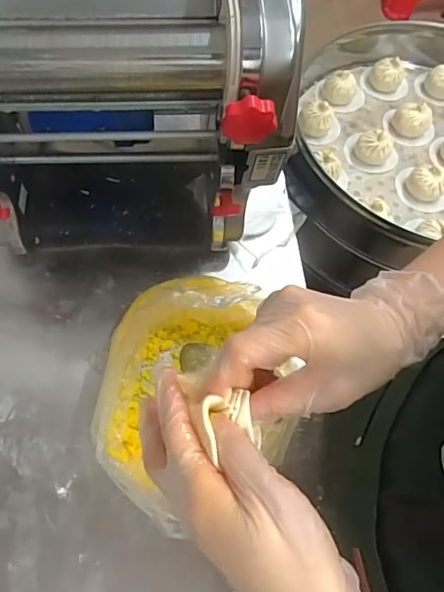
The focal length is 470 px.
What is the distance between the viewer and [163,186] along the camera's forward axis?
724 mm

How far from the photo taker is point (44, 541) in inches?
20.47

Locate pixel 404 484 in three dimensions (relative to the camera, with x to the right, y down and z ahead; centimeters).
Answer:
(14.5, 14.9, 41.4)

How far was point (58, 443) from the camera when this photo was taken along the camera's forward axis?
0.558 m

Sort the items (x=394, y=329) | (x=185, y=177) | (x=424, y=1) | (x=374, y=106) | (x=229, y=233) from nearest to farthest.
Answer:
(x=394, y=329), (x=229, y=233), (x=185, y=177), (x=374, y=106), (x=424, y=1)

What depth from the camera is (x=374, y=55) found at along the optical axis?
0.990m

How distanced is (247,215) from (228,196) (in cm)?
15.1

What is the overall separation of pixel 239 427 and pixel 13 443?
0.387 meters

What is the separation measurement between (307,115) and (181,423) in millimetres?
727

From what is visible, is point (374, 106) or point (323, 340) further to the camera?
point (374, 106)

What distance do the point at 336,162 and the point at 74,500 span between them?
2.080 feet

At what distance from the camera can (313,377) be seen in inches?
11.12

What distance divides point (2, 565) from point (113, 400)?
0.664 feet

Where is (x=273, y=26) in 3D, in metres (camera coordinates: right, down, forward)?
(0.042, -0.225, 0.375)

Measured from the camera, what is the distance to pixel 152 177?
2.342ft

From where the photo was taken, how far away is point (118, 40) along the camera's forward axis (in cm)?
38.6

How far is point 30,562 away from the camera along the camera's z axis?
511 mm

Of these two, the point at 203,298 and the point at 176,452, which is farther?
the point at 203,298

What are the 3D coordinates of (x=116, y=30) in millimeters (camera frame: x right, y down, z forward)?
(-93, -235, 387)

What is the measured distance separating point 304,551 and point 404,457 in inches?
8.98

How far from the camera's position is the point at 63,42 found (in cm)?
37.9

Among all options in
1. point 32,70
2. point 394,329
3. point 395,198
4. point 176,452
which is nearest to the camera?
point 176,452

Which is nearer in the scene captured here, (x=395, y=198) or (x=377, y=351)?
(x=377, y=351)
